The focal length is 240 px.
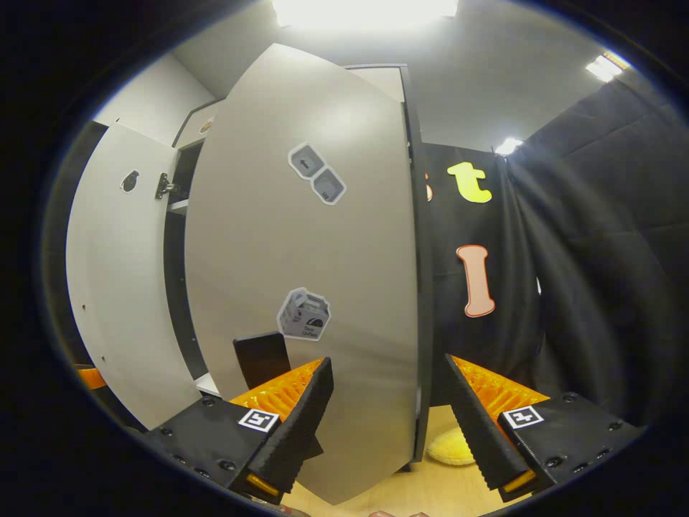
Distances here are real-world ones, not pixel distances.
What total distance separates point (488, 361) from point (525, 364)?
0.705 feet

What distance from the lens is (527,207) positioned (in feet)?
2.625

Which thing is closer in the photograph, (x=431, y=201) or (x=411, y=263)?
(x=411, y=263)

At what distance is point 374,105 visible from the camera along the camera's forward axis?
270 mm

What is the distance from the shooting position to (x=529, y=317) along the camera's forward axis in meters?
0.715

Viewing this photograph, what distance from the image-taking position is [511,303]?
29.76 inches

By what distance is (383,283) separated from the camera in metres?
0.262

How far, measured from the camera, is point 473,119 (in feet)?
3.461

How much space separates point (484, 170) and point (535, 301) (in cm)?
78.9

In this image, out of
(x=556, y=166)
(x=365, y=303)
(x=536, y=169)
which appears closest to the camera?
(x=365, y=303)

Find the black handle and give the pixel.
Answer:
(262,360)

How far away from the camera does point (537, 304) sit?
0.714m

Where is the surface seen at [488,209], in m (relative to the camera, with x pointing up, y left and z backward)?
(0.264, -0.643, -0.870)

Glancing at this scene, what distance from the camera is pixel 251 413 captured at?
69mm

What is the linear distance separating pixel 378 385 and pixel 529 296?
886 mm

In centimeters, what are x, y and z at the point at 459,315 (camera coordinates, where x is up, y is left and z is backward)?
(-24.0, -41.5, -73.6)

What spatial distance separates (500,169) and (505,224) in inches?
15.79

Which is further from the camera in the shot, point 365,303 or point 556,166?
point 556,166
